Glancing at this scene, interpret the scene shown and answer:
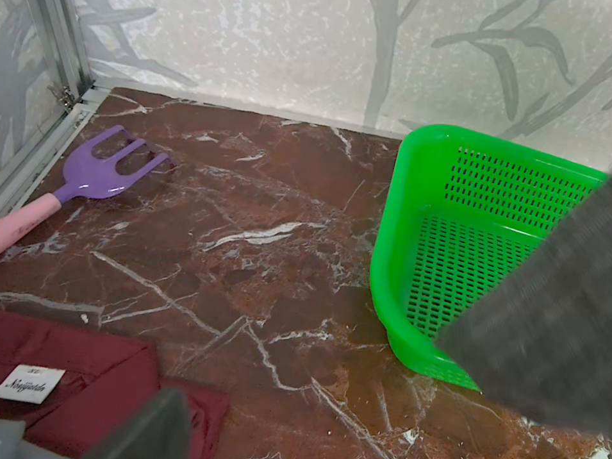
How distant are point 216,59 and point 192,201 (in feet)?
0.673

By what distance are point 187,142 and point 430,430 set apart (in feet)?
1.300

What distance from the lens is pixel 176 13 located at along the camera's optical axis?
21.78 inches

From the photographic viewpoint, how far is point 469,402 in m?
0.383

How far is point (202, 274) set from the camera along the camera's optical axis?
446 mm

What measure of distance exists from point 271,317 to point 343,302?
0.069m

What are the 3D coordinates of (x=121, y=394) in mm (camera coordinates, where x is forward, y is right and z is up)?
(358, -123, -105)

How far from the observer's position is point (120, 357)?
378 mm

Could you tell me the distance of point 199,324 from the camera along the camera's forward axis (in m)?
0.417

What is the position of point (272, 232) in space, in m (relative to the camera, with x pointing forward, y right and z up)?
(0.482, -0.031, -0.001)

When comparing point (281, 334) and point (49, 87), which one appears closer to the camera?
point (281, 334)

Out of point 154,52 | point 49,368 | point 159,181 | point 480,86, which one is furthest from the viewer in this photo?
point 154,52

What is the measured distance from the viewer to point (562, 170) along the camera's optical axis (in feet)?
1.428

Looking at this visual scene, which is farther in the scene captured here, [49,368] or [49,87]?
[49,87]

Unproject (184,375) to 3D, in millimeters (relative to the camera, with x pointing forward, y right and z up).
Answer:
(391, -90, -105)

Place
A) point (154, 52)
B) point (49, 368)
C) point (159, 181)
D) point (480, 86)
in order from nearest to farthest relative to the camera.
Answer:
point (49, 368) → point (159, 181) → point (480, 86) → point (154, 52)

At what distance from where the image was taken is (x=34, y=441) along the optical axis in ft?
1.105

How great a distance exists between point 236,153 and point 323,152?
0.107 meters

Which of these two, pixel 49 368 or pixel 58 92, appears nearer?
pixel 49 368

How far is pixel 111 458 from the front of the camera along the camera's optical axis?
0.285 ft

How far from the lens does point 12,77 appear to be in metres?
0.548

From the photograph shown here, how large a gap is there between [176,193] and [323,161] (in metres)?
0.170
